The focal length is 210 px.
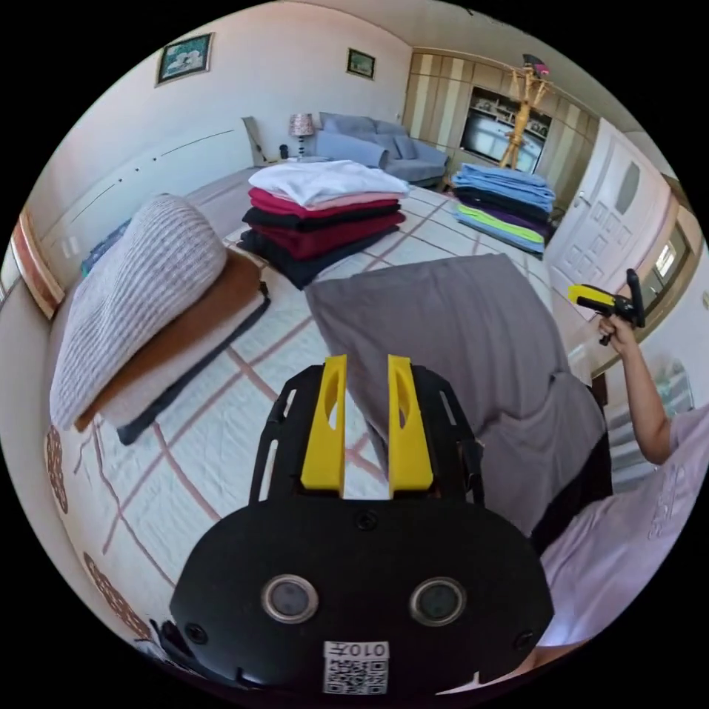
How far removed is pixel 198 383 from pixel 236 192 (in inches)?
44.72

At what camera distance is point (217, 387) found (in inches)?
10.84

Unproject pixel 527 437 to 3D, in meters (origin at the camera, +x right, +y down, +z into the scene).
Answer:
(0.280, 0.132, 0.250)

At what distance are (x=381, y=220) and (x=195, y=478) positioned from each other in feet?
1.965

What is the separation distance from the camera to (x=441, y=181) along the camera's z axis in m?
2.286

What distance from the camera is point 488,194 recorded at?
50.4 cm

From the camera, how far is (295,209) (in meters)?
0.300

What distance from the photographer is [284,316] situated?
0.351 m

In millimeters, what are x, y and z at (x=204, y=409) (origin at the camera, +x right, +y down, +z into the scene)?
(-225, 80, 256)

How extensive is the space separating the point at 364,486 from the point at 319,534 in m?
0.211

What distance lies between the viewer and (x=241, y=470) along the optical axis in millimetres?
220

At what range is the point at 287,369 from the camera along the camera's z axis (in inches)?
11.76

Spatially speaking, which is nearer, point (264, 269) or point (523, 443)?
point (523, 443)

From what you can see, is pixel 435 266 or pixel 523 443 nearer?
pixel 523 443

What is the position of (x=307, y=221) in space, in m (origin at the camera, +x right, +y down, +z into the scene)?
(-0.080, -0.224, 0.305)

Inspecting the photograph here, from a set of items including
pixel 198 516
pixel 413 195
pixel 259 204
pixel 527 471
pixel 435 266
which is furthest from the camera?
pixel 413 195

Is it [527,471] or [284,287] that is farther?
[284,287]

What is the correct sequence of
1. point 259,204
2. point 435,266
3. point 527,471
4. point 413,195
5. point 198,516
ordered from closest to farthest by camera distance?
point 198,516
point 527,471
point 259,204
point 435,266
point 413,195

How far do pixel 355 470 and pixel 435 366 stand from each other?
0.194 metres

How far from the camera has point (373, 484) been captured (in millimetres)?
221

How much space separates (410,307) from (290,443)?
1.157 feet

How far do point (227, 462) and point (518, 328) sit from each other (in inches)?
23.00

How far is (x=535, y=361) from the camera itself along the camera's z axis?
0.322 m
